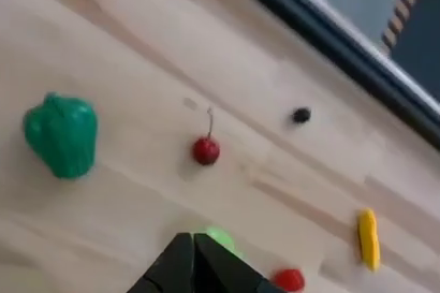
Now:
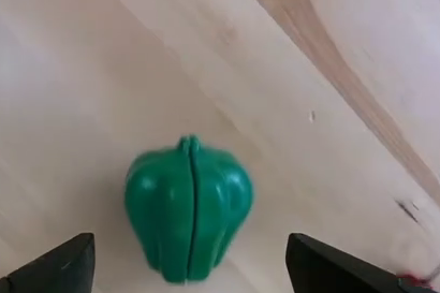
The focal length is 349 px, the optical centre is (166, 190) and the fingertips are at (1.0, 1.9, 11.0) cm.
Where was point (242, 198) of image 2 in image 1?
[90, 116]
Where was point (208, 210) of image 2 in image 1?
[74, 128]
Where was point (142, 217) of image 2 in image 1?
[39, 145]
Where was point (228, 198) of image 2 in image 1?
[82, 118]
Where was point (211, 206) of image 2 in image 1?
[74, 125]
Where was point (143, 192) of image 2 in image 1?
[35, 131]
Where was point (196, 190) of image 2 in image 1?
[64, 119]
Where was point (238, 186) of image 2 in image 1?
[86, 111]
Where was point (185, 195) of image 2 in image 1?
[58, 124]
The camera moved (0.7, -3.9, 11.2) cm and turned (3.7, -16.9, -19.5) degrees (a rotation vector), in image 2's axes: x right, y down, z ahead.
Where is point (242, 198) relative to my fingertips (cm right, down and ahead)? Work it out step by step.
Same point in image 1: (90, 116)
Lens distortion: small
With the camera's turn undone = (90, 116) rotated by (-3.7, 16.9, 19.5) degrees = (217, 136)
Parallax in y = 136 - 198 = -62 px
Pixels from centre = 136 - 190 = -54 px
Depth = (focal length * move down - pixels from centre * move ahead) / parallax = (349 * (-3.9) - (-54) * 11.2) / (-62) = (-1361.1 - (-604.8)) / (-62) = -756.3 / (-62) = 12.2 cm
Right of the camera = (x - centre x) * depth / focal length = (242 - 166) * 12.2 / 349 = 2.7 cm
Down from the camera = (y - centre y) * depth / focal length = (198 - 190) * 12.2 / 349 = 0.3 cm
Offset = (right, down, depth) - fingertips = (2.7, 0.3, 12.2) - (1.0, 1.9, 11.0) = (1.7, -1.6, 1.2) cm
Between the fingers? no
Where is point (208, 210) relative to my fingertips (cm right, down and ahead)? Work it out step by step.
Same point in image 1: (74, 128)
Lens distortion: small
With the camera's turn undone = (74, 128) rotated by (-3.7, 16.9, 19.5) degrees = (199, 143)
Parallax in y = 143 - 210 = -67 px
Pixels from centre = 143 - 190 = -47 px
Depth = (focal length * move down - pixels from centre * move ahead) / parallax = (349 * (-3.9) - (-47) * 11.2) / (-67) = (-1361.1 - (-526.4)) / (-67) = -834.7 / (-67) = 12.5 cm
Right of the camera = (x - centre x) * depth / focal length = (208 - 166) * 12.5 / 349 = 1.5 cm
Down from the camera = (y - centre y) * depth / focal length = (210 - 190) * 12.5 / 349 = 0.7 cm
Offset = (right, down, depth) - fingertips = (1.5, 0.7, 12.5) - (1.0, 1.9, 11.0) = (0.5, -1.2, 1.5) cm
Between the fingers? no
